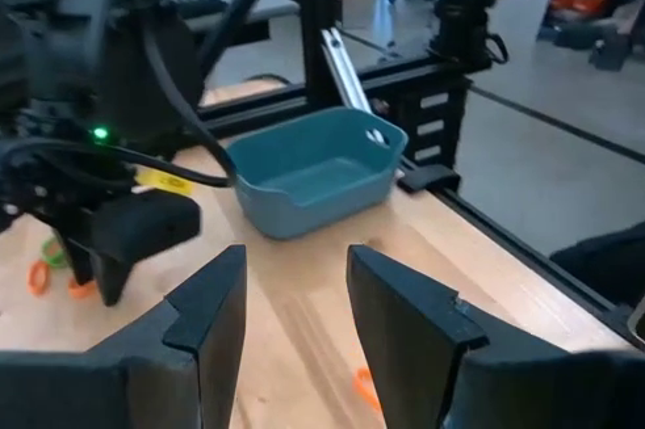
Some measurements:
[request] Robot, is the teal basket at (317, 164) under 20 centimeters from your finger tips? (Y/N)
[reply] N
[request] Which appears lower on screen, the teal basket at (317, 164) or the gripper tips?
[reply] the gripper tips
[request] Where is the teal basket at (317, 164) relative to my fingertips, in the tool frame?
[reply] 4.8 centimeters to the right, 6.5 centimeters down, 33.6 centimeters forward
